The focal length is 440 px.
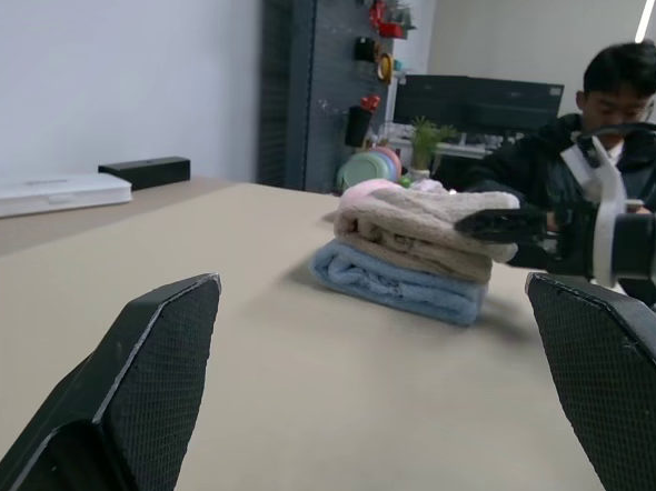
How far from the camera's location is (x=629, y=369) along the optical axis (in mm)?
66

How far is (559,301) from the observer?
0.279 ft

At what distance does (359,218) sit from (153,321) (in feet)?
1.061

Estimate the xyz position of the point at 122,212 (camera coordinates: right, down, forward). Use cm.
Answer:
(-27.4, -4.4, 58.6)

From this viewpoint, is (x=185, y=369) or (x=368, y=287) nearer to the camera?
(x=185, y=369)

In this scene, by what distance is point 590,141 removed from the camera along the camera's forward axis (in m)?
0.326

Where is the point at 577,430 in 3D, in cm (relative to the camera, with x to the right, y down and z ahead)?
(4.5, 3.4, 7.8)

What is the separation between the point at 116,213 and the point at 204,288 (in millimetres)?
548

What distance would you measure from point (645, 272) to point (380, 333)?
0.188 m

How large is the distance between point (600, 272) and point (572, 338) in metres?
0.265

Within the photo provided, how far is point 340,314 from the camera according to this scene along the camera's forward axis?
0.355m

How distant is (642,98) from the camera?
888 mm

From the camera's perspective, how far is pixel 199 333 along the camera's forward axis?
8.9 centimetres

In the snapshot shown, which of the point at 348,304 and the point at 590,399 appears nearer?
the point at 590,399

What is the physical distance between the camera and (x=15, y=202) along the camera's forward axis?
0.521 meters

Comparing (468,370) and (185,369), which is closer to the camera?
(185,369)

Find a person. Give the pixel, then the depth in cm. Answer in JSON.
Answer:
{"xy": [612, 103], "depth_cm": 90.9}

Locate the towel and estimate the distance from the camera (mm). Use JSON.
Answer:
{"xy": [423, 218], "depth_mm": 370}

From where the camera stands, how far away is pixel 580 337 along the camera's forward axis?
0.078 metres
